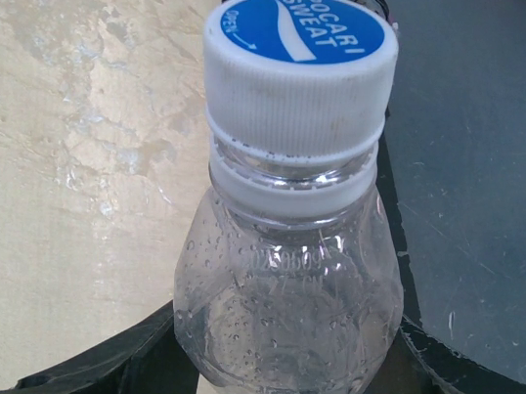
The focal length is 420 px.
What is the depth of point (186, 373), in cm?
11.9
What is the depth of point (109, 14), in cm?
37.2
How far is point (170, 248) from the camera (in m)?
0.327
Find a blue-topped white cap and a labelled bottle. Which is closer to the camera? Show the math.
Blue-topped white cap: pixel (300, 50), depth ~ 5.9 cm
Labelled bottle: pixel (288, 304), depth ~ 8.8 cm
Depths: 5.9 < 8.8
Closer to the camera: blue-topped white cap
